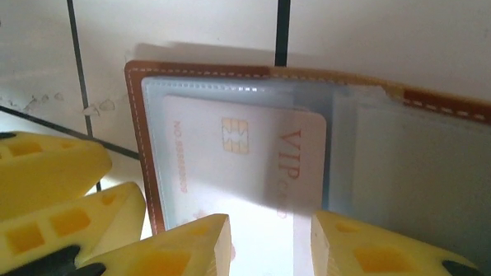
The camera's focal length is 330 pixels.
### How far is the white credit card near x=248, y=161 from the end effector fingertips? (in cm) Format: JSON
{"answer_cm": 2.2}

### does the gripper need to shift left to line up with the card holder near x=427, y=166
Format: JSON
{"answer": false}

